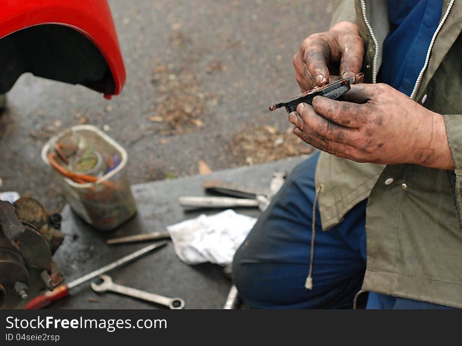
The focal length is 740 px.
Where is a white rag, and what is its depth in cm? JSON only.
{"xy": [211, 237], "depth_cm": 135.8}
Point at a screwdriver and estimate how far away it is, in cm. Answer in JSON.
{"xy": [90, 275], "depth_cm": 132.6}
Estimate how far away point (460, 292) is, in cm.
99.1
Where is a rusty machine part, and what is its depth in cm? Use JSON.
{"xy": [321, 91], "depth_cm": 94.3}
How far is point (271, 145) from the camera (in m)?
1.71
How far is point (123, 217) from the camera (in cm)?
142.8
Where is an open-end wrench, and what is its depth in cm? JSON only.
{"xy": [136, 293], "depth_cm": 130.0}
